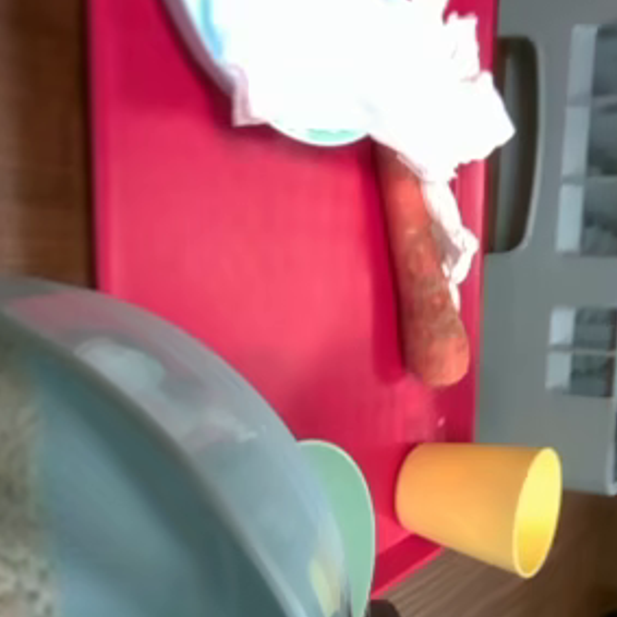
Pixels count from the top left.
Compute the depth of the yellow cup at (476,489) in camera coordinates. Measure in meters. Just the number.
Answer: 0.388
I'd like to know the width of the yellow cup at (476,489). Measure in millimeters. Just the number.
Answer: 62
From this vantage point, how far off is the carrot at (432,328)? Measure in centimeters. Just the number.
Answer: 39.3
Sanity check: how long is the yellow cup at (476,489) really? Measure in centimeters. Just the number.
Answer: 9.7
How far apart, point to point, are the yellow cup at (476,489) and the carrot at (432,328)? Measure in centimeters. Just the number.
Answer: 9.2
